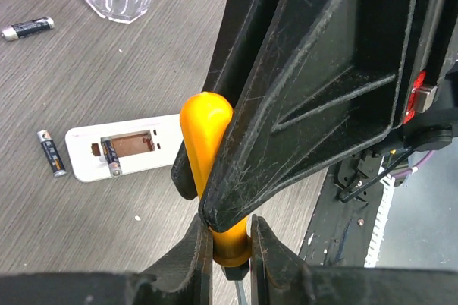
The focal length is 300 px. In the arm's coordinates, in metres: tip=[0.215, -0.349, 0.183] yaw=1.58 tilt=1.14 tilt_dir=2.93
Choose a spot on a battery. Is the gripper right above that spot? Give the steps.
Battery: pixel (48, 146)
Going straight down, the gripper lands at: (162, 233)
Offset right in the image: about -0.104 m
Offset up in the image: about 0.072 m
Image right, in the arm's axes = (cos(yaw), sin(yaw)) = (cos(1.58), sin(1.58)) = (-0.009, 1.000)
Image up, in the arm's axes = (-sin(yaw), cos(yaw)) = (-1.000, -0.009)
Move = offset right * image right + offset up * image up = -0.104 * (-0.009, 1.000) + 0.072 * (-1.000, -0.009) = (-0.071, -0.105) m
New position = tip + move = (0.215, -0.349) + (-0.071, -0.105) = (0.144, -0.454) m
Length of the move = sqrt((-0.071)^2 + (-0.105)^2) = 0.127 m
Lined up (within 0.02 m)? 0.127 >= 0.02, so no
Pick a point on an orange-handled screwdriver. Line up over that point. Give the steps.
Orange-handled screwdriver: pixel (206, 114)
Going straight down, the gripper lands at: (162, 233)
Offset right in the image: about -0.036 m, ignoring height (the point only appears right of the landing spot because of the viewpoint)
Offset up in the image: about 0.024 m
Image right, in the arm's axes = (cos(yaw), sin(yaw)) = (cos(1.58), sin(1.58)) = (-0.009, 1.000)
Image up, in the arm's axes = (-sin(yaw), cos(yaw)) = (-1.000, -0.009)
Move = offset right * image right + offset up * image up = -0.036 * (-0.009, 1.000) + 0.024 * (-1.000, -0.009) = (-0.024, -0.036) m
New position = tip + move = (0.215, -0.349) + (-0.024, -0.036) = (0.191, -0.385) m
Length of the move = sqrt((-0.024)^2 + (-0.036)^2) = 0.043 m
Lined up to begin with (within 0.02 m)? 0.043 >= 0.02, so no
